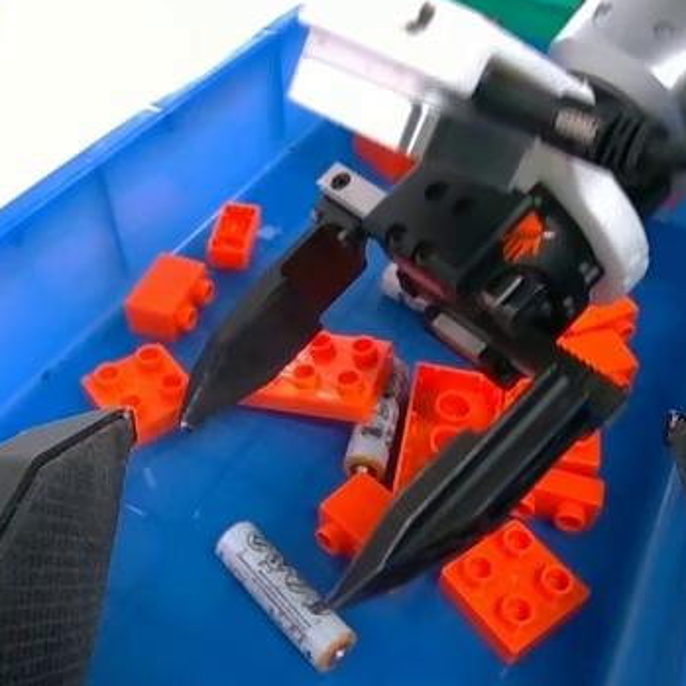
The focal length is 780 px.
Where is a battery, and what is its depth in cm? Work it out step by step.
Location: (293, 604)
Edge pixels: (227, 533), (341, 657)
Size in pixels = √((341 - 227)² + (657 - 533)²) = 168 px
True size ≈ 4.7 cm
Depth = focal length · true size / size in pixels = 780 · 4.7 / 168 = 21.8 cm
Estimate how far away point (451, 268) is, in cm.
17.7
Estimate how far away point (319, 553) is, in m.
0.226
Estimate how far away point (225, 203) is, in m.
0.328
